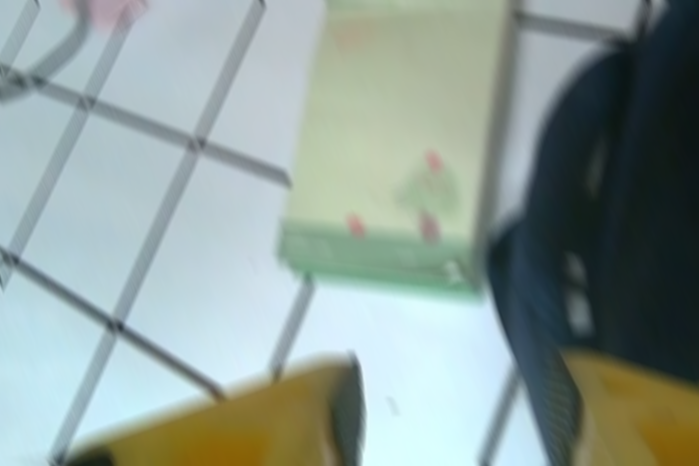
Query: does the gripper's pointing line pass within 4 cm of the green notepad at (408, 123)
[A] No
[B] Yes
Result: [B]
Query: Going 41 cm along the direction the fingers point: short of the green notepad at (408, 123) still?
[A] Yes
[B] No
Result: [B]
